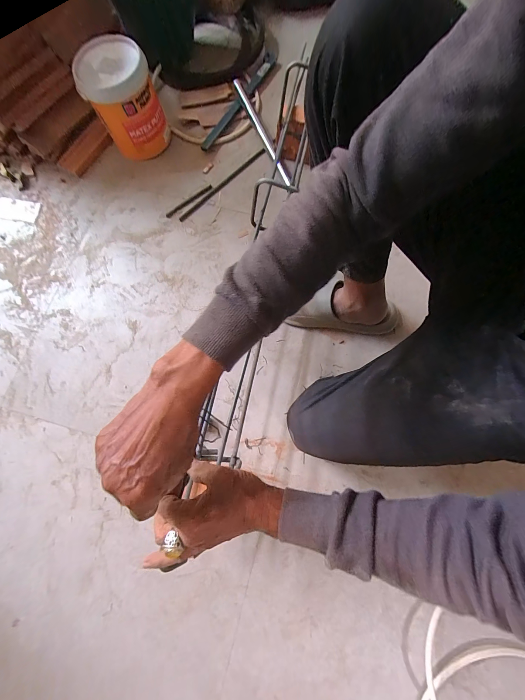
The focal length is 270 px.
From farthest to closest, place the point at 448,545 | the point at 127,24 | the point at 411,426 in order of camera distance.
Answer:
the point at 127,24 → the point at 411,426 → the point at 448,545

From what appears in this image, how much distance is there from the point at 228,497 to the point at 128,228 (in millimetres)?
662

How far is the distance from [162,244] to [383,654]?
3.030 feet

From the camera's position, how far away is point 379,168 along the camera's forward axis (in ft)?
0.665

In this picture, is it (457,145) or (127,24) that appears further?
(127,24)

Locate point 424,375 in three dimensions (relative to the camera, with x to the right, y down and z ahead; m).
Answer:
(0.213, 0.034, 0.354)

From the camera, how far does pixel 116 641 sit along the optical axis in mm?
474

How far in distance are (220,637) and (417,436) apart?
0.497 m

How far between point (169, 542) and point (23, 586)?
453mm

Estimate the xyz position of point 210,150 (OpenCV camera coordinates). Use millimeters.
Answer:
(-137, -524, 707)

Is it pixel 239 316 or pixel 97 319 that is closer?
pixel 239 316

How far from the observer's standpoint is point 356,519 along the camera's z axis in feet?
0.859

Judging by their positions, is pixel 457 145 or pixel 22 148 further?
pixel 22 148

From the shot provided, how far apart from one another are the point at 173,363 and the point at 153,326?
40.8cm

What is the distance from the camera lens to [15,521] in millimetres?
516

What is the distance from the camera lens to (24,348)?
59.5 centimetres

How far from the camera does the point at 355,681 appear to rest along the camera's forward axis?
0.460 meters

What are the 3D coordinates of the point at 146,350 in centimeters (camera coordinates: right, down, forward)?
(-25.6, 0.0, 59.4)

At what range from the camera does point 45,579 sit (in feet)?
1.625

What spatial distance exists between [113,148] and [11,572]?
36.77 inches

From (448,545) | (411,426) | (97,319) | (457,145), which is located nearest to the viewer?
(457,145)

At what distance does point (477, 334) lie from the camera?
32.3 centimetres

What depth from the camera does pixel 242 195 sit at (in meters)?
0.680
